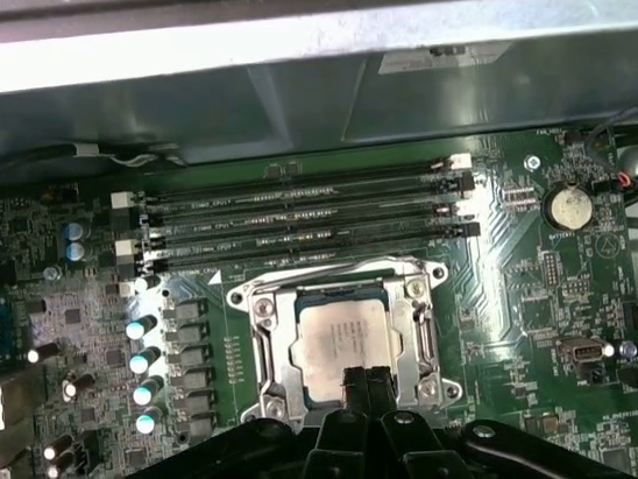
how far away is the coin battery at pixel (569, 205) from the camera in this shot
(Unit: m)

0.22

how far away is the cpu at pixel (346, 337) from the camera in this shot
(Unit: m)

0.21

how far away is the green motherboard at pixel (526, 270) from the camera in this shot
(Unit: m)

0.22

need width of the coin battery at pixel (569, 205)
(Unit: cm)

2

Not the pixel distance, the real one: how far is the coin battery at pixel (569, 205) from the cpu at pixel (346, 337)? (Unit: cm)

12

